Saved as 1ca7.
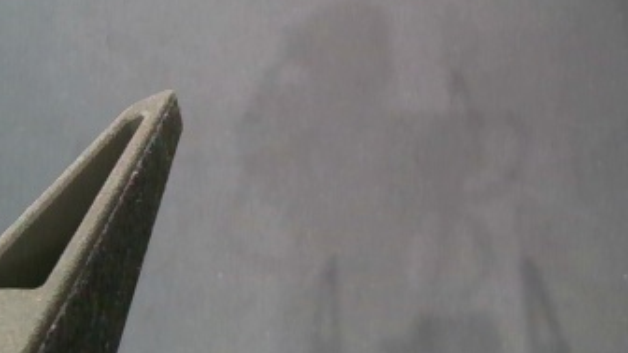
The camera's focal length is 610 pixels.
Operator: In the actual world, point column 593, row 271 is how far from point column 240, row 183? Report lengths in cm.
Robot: ~19.5 cm
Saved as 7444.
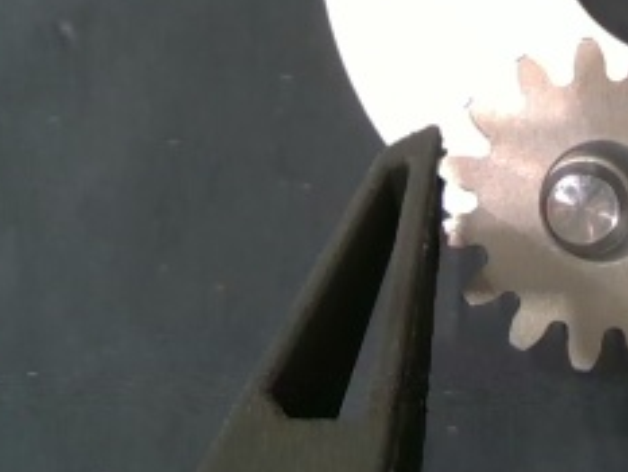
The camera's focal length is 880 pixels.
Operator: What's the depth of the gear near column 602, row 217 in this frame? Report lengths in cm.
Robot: ~10.6 cm
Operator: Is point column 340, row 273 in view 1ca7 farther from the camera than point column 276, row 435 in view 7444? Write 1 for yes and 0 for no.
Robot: 1
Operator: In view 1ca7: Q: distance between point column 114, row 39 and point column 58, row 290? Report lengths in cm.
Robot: ~32.5 cm
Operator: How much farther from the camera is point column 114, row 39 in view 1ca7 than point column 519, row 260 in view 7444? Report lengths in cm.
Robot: 27.2 cm
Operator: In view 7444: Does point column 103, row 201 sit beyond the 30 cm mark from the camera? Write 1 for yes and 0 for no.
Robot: 0
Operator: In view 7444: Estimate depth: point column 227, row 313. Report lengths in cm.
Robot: ~18.4 cm
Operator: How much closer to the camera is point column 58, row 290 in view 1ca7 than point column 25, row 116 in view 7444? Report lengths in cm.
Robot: 11.4 cm
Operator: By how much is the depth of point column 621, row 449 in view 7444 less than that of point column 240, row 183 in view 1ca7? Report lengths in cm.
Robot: 18.4 cm
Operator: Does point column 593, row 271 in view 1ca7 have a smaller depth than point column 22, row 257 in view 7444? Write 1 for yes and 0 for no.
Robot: 0
